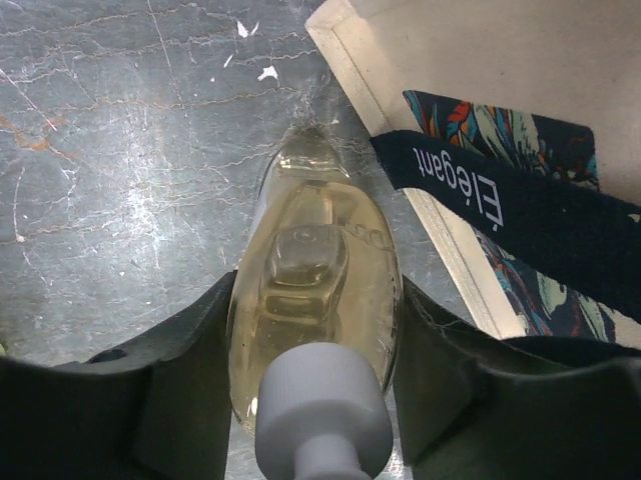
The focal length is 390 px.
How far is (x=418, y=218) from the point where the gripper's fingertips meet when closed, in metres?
0.13

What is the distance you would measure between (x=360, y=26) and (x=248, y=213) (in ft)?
0.40

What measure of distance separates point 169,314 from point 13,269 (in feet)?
0.32

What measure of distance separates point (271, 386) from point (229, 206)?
0.544ft

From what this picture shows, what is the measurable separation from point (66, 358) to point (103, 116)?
17.0cm

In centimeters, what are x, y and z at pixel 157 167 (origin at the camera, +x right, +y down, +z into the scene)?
(-9.5, -4.3, 22.8)

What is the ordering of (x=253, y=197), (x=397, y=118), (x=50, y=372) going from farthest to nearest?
(x=253, y=197), (x=397, y=118), (x=50, y=372)

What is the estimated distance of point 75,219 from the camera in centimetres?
23.3

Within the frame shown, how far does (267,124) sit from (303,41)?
0.160ft

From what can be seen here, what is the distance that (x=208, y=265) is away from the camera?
255mm

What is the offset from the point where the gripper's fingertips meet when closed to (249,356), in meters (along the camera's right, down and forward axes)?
(-0.020, 0.018, -0.031)

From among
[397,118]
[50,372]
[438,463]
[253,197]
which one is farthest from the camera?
[253,197]

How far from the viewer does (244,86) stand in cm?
21.7

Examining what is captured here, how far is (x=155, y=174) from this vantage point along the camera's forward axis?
0.751ft

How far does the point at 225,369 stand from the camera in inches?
4.42

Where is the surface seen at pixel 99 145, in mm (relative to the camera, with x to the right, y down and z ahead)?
(-125, -54, 219)

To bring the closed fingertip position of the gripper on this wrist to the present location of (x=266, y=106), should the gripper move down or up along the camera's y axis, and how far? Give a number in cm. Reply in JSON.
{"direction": "up", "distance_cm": 9.4}

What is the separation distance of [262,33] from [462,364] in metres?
0.20

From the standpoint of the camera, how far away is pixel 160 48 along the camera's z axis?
0.20 metres

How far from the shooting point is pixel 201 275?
0.26m

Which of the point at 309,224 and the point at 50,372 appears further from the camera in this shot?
the point at 309,224

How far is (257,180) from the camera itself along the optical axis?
23.8 centimetres

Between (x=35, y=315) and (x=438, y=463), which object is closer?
(x=438, y=463)

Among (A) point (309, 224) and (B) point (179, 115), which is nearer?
(A) point (309, 224)

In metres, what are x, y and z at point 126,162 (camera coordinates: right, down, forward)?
(-0.112, -0.046, 0.225)

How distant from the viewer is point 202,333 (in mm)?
92

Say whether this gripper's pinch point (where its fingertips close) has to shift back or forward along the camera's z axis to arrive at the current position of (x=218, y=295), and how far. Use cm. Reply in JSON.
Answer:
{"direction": "back", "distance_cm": 3.1}
